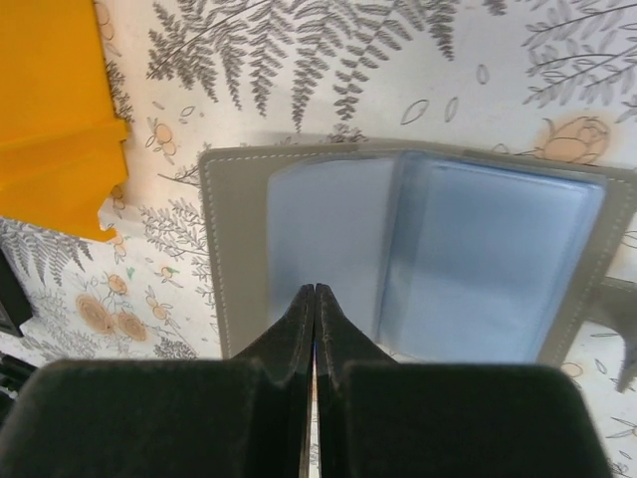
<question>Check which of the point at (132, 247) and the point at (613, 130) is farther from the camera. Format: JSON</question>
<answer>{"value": "point at (132, 247)"}</answer>
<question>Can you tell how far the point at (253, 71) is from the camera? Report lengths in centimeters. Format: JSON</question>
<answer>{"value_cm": 17}</answer>
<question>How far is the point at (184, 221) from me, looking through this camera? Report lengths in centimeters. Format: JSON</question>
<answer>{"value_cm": 23}</answer>
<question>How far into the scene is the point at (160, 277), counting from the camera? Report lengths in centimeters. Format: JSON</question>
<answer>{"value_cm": 26}</answer>
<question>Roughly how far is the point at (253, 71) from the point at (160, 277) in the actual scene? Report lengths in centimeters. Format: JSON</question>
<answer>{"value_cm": 15}</answer>
